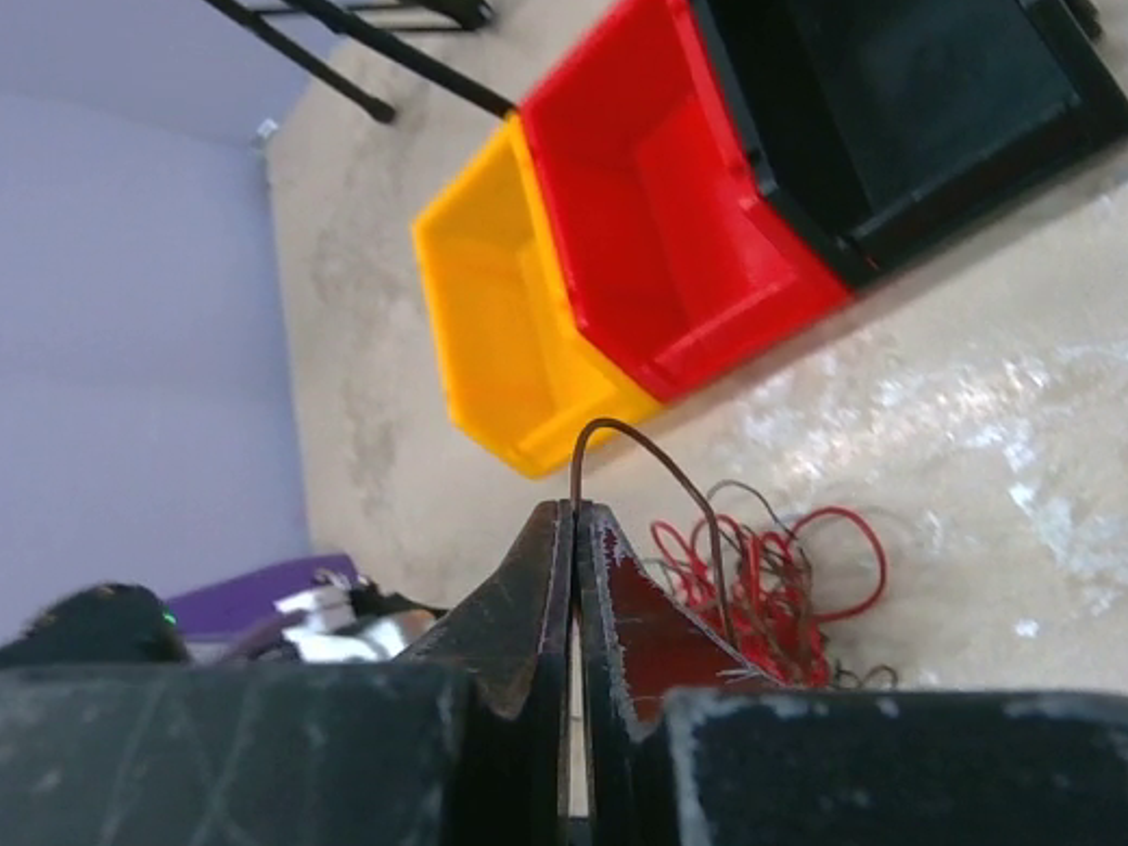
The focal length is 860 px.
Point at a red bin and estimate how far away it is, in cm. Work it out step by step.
Pixel: (686, 278)
Opposite edges: (573, 49), (741, 361)
Size in the image = sqrt((741 - 573)^2 + (361 - 49)^2) = 354 px
True size: about 18.2 cm
Distance = focal length * true size / size in the image = 860 * 18.2 / 354 = 44.2 cm
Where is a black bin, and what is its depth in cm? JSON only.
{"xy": [912, 74], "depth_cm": 37.9}
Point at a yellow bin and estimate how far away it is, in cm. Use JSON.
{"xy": [528, 382], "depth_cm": 55.2}
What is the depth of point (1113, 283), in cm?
32.2
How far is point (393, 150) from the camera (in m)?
0.73
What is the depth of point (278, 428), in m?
0.92
